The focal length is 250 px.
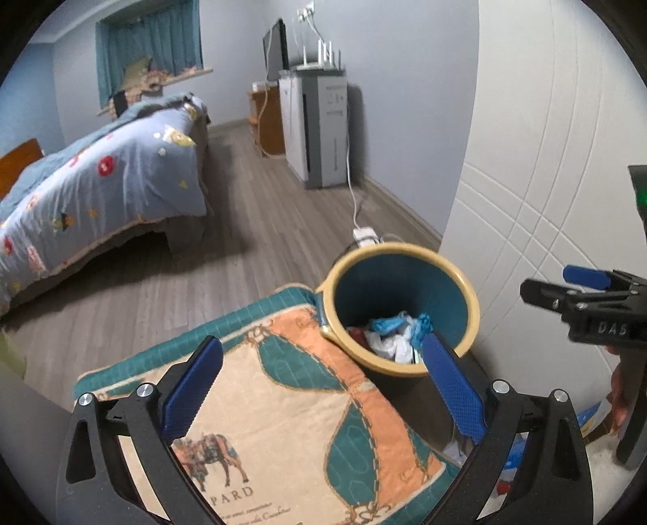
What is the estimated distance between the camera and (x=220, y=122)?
8.627ft

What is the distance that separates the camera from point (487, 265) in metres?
0.455

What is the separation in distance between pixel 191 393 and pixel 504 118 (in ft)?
1.752

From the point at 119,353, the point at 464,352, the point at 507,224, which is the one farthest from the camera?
the point at 119,353

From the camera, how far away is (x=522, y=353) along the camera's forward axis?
0.377 metres

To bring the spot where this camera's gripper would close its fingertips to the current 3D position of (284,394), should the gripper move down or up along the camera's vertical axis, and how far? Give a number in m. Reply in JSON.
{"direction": "down", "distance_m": 0.134}

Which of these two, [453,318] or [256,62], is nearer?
[453,318]

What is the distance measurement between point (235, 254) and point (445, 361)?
0.864 meters

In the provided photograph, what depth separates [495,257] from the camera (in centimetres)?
42.8

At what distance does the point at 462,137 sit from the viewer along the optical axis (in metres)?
0.553

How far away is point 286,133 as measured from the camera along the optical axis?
1.241 meters

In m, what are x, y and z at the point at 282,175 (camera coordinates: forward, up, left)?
(1.368, 0.533, 0.246)

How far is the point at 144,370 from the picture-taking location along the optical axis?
29.7 centimetres

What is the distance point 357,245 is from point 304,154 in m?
0.541

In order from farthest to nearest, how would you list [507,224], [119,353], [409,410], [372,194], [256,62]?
[256,62] > [372,194] > [119,353] > [409,410] > [507,224]

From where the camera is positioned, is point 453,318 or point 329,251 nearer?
point 453,318

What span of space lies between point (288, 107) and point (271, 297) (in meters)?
1.055

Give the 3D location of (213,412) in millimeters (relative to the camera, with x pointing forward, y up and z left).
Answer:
(275, -201, 152)

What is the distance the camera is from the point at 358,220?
39.25 inches

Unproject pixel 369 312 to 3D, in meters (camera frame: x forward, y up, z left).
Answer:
(0.546, -0.103, -0.101)

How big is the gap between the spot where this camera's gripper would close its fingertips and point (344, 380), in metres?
0.209

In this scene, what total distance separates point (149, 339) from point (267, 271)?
0.451 meters

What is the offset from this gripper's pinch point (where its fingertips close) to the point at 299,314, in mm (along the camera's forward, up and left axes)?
(248, -40, 38)

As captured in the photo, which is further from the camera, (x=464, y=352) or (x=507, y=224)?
(x=507, y=224)

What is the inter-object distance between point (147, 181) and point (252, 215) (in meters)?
0.498

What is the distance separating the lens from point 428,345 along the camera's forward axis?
108 mm

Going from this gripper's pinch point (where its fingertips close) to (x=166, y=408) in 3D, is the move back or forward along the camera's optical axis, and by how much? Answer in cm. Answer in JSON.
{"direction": "back", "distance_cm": 7.1}
